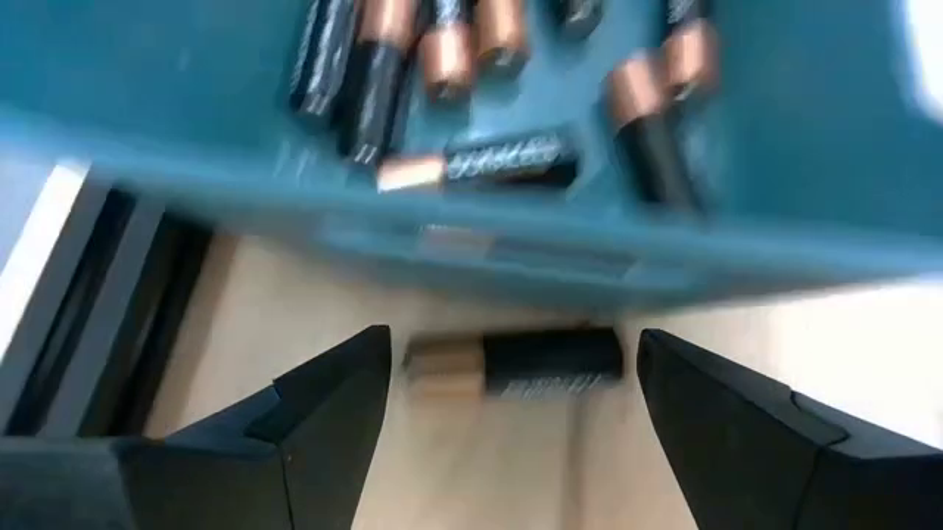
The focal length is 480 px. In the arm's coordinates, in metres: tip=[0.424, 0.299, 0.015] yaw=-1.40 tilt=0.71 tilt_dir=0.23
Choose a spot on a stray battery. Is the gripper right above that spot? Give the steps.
Stray battery: pixel (513, 362)
Going straight down, the gripper lands at: (520, 352)
Offset right in the image ≈ -0.001 m
Offset up in the image ≈ -0.002 m
Image right, in the arm's axes = (cos(yaw), sin(yaw)) = (cos(-1.40), sin(-1.40)) = (0.170, -0.985)
Image up, in the arm's axes = (-sin(yaw), cos(yaw)) = (0.985, 0.170)
Move = offset right * image right + offset up * image up = -0.001 * (0.170, -0.985) + (-0.002) * (0.985, 0.170) = (-0.002, 0.001) m
New position = tip + move = (0.424, 0.299) + (-0.002, 0.001) = (0.422, 0.300) m
Length of the move = sqrt((-0.002)^2 + 0.001^2) = 0.002 m
Lined up (within 0.02 m)? 0.002 < 0.02, so yes
